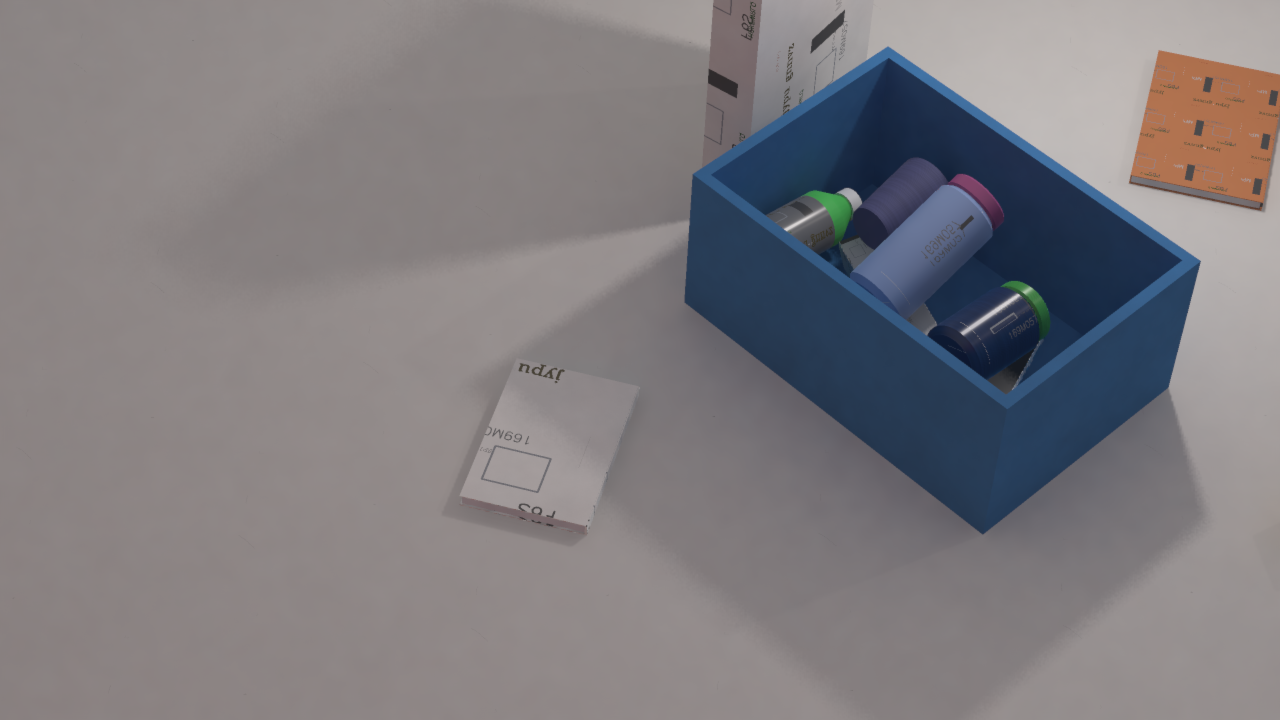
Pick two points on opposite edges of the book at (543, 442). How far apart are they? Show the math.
True span ≈ 12.0 cm
Edges: (490, 423), (611, 468)
Span in the image = √((611 − 490)² + (468 − 423)²) = 129 px
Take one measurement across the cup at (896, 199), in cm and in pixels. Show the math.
True span ≈ 9.5 cm
Edges: (858, 234), (934, 166)
Span in the image = √((934 − 858)² + (234 − 166)²) = 102 px
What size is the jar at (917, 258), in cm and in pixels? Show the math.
True span ≈ 14.3 cm
Edges: (877, 297), (987, 191)
Span in the image = √((987 − 877)² + (297 − 191)²) = 153 px
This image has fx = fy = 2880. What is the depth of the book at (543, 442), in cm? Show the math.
Distance from the camera = focal length × true span ÷ span in the image = 2880 × 12.0 ÷ 129 = 267.9 cm
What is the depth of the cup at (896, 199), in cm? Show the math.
Distance from the camera = focal length × true span ÷ span in the image = 2880 × 9.5 ÷ 102 = 268.2 cm
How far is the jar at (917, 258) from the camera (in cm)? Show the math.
Distance from the camera = focal length × true span ÷ span in the image = 2880 × 14.3 ÷ 153 = 269.2 cm
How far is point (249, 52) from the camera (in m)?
2.952
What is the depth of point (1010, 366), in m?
2.682
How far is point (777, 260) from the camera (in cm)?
258.0
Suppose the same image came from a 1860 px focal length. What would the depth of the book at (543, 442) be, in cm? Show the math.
Distance from the camera = focal length × true span ÷ span in the image = 1860 × 12.0 ÷ 129 = 173.0 cm
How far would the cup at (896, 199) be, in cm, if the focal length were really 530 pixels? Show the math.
Distance from the camera = focal length × true span ÷ span in the image = 530 × 9.5 ÷ 102 = 49.4 cm
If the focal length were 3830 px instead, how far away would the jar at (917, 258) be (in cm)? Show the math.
Distance from the camera = focal length × true span ÷ span in the image = 3830 × 14.3 ÷ 153 = 358.0 cm
